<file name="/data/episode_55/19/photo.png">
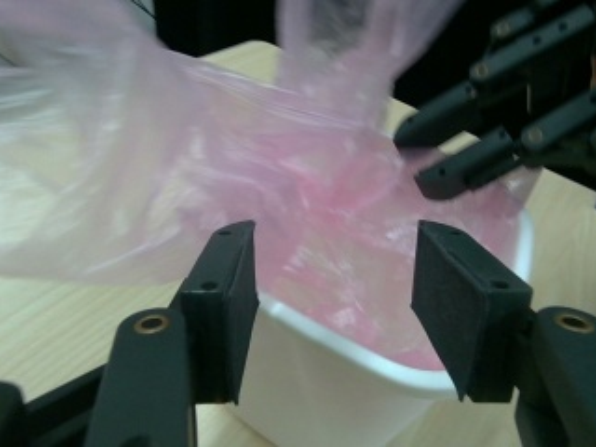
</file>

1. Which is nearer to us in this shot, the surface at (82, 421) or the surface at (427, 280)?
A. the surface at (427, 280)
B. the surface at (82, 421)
B
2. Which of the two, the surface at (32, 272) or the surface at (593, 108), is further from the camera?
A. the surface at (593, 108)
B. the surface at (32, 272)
B
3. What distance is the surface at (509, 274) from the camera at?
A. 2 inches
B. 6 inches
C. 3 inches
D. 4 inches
C
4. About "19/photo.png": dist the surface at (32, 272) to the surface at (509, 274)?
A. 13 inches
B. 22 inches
A
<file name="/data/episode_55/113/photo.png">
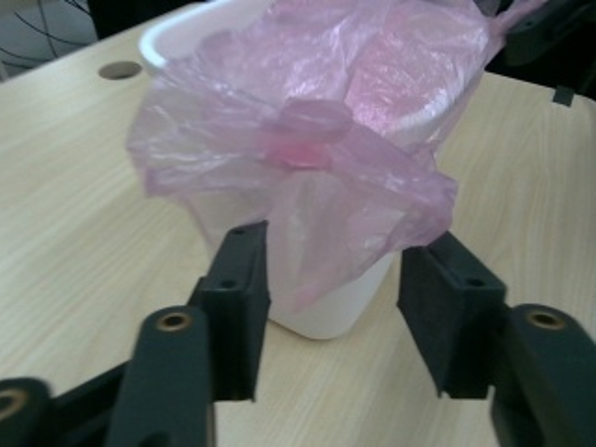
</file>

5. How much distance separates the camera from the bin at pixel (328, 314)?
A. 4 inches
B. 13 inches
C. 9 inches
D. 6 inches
C
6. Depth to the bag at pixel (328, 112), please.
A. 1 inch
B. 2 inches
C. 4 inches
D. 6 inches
C
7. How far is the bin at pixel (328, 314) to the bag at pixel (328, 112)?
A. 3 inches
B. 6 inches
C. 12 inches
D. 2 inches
B
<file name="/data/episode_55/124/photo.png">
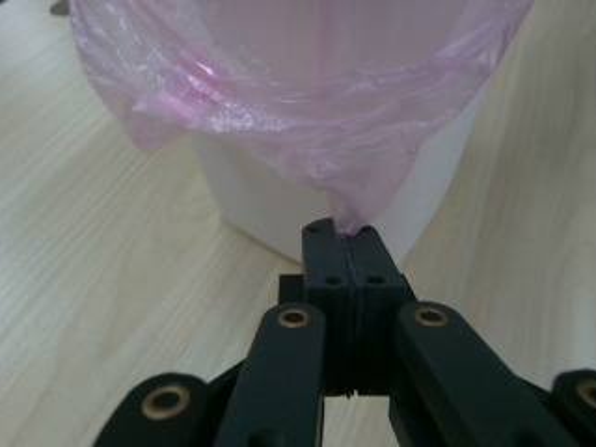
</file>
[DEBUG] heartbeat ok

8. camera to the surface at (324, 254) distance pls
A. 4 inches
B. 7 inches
A
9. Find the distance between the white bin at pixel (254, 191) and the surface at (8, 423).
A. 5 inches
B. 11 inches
A
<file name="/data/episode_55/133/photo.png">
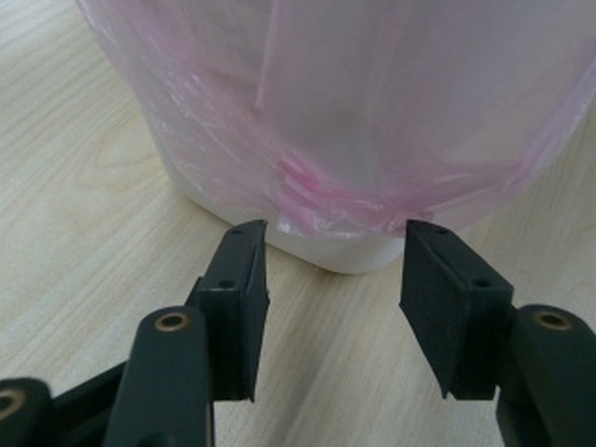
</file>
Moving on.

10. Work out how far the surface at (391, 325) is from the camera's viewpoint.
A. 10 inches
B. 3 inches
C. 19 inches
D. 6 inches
D
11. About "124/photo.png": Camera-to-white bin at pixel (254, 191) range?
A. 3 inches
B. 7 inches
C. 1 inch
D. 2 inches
B
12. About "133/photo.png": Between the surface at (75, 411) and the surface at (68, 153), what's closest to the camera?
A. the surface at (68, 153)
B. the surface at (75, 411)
B
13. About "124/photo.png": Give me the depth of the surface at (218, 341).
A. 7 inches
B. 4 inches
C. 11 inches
A
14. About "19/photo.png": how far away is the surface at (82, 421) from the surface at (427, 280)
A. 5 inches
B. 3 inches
B
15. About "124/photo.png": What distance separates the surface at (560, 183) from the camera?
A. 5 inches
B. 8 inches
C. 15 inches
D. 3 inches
B
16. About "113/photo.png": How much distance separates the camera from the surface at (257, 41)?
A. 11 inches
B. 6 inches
B
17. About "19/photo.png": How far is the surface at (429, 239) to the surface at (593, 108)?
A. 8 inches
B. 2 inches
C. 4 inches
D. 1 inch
C
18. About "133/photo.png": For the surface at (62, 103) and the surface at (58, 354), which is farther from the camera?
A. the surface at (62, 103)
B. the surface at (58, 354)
A
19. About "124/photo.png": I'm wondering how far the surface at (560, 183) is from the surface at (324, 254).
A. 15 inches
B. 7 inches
B
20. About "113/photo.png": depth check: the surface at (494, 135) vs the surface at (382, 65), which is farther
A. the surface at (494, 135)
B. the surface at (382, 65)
A
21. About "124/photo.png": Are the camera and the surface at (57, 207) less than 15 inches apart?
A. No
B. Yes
B
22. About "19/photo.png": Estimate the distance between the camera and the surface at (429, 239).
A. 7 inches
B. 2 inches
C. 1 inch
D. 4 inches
D
